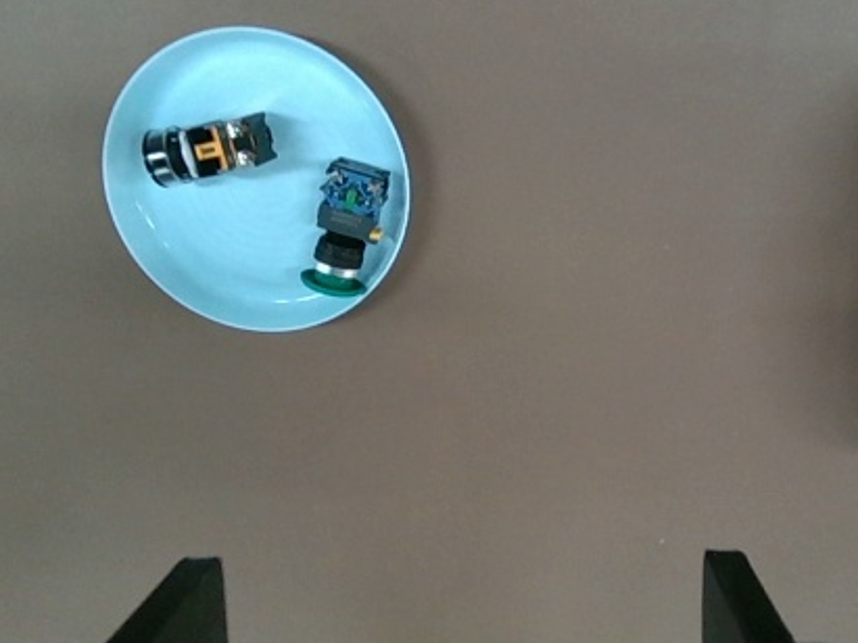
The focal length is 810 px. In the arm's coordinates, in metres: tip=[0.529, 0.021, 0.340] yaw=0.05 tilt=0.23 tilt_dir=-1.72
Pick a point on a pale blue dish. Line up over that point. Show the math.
Pale blue dish: at (209, 287)
Spot straight below the gripper: (528, 189)
Offset right in the picture ≈ -0.203 m
Offset up in the picture ≈ -0.059 m
Picture right, in the arm's axes = (cos(yaw), sin(yaw)) = (cos(0.05), sin(0.05)) = (0.999, 0.050)
Picture up, in the arm's axes = (-sin(yaw), cos(yaw)) = (-0.050, 0.999)
Move = offset right * picture right + offset up * picture up = -0.203 * (0.999, 0.050) + (-0.059) * (-0.050, 0.999) = (-0.200, -0.069) m
Target = tip + move = (0.529, 0.021) + (-0.200, -0.069) = (0.329, -0.048) m
Distance to move = sqrt((-0.200)^2 + (-0.069)^2) = 0.212 m
Lined up to begin with (within 0.02 m)? 0.212 >= 0.02, so no
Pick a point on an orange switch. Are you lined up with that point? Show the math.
Orange switch: at (205, 147)
Spot straight below the gripper: (528, 189)
Offset right in the picture ≈ -0.180 m
Offset up in the picture ≈ 0.035 m
Picture right, in the arm's axes = (cos(yaw), sin(yaw)) = (cos(0.05), sin(0.05)) = (0.999, 0.050)
Picture up, in the arm's axes = (-sin(yaw), cos(yaw)) = (-0.050, 0.999)
Move = offset right * picture right + offset up * picture up = -0.180 * (0.999, 0.050) + 0.035 * (-0.050, 0.999) = (-0.182, 0.026) m
Target = tip + move = (0.529, 0.021) + (-0.182, 0.026) = (0.347, 0.047) m
Distance to move = sqrt((-0.182)^2 + 0.026^2) = 0.184 m
Lined up (within 0.02 m)? 0.184 >= 0.02, so no
